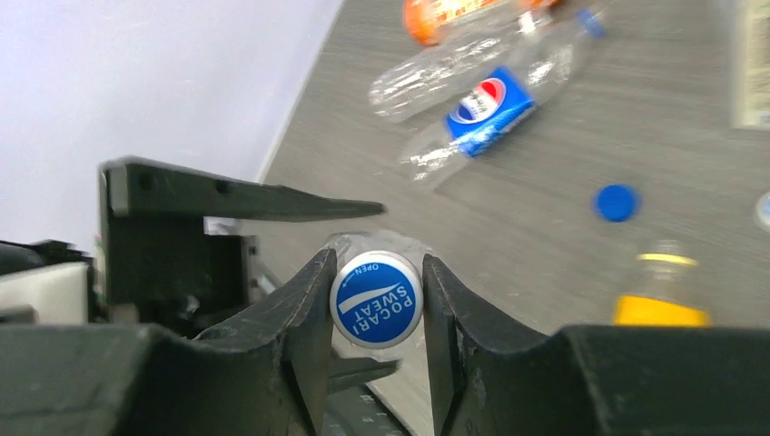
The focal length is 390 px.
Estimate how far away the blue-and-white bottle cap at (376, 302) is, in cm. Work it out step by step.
True size ≈ 3.0 cm
Opposite edges: (376, 251), (376, 349)
Size in the image = 349 - 251 = 98 px
Distance = focal length · true size / size in the image = 390 · 3.0 / 98 = 11.9 cm
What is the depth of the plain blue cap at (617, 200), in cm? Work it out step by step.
True size ≈ 3.0 cm
Opposite edges: (617, 184), (617, 222)
Size in the image = 222 - 184 = 38 px
Distance = focal length · true size / size in the image = 390 · 3.0 / 38 = 30.8 cm
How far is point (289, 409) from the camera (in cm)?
7.7
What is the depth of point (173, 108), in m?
0.643
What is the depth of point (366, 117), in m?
0.559
